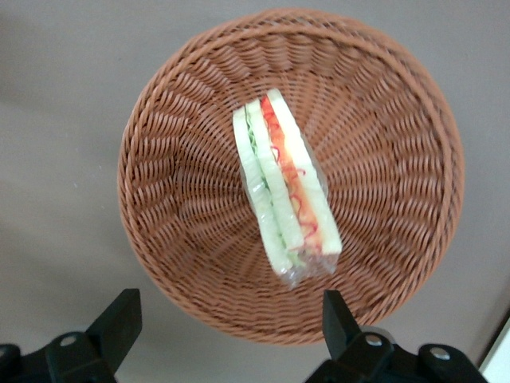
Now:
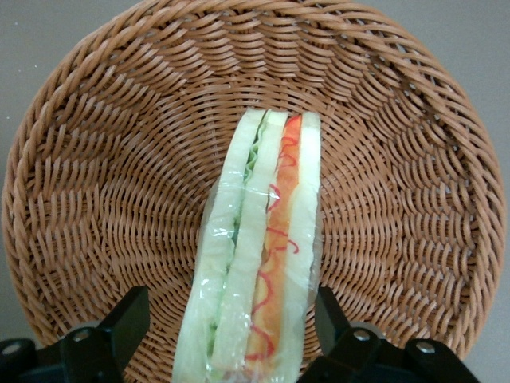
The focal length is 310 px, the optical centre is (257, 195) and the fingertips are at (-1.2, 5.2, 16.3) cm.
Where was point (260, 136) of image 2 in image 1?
[249, 123]
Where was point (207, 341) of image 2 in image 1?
[280, 242]
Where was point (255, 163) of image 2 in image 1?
[255, 140]
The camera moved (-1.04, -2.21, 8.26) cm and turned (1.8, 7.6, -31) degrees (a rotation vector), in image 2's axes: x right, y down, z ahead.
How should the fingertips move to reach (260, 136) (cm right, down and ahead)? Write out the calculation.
In image 1: (249, 123)
Lens distortion: small, but the parallax is too slight for a reliable depth
Depth: about 16.9 cm
Right of the camera = (x - centre x) * depth / focal length = (260 - 257) * 16.9 / 310 = 0.2 cm
Down from the camera = (y - centre y) * depth / focal length = (136 - 195) * 16.9 / 310 = -3.2 cm
Offset = (right, down, depth) - fingertips = (0.2, -3.2, 16.9) - (-1.2, 5.2, 16.3) = (1.4, -8.4, 0.6) cm
Between the fingers? no
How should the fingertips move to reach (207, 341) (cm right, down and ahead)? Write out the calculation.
In image 1: (280, 242)
Lens distortion: small
With the camera's turn undone = (280, 242) rotated by (-1.8, -7.6, 31) degrees = (210, 246)
Disparity in y = 246 - 341 = -95 px
Pixels from centre = 246 - 195 = 51 px
Depth = (focal length * move down - pixels from centre * move ahead) / disparity = (310 * (-2.21) - 51 * 8.26) / (-95) = (-685.1 - 421.26) / (-95) = -1106.36 / (-95) = 11.6 cm
Right of the camera = (x - centre x) * depth / focal length = (207 - 257) * 11.6 / 310 = -1.9 cm
Down from the camera = (y - centre y) * depth / focal length = (341 - 195) * 11.6 / 310 = 5.5 cm
Offset = (right, down, depth) - fingertips = (-1.9, 5.5, 11.6) - (-1.2, 5.2, 16.3) = (-0.7, 0.3, -4.7) cm
Between the fingers? maybe
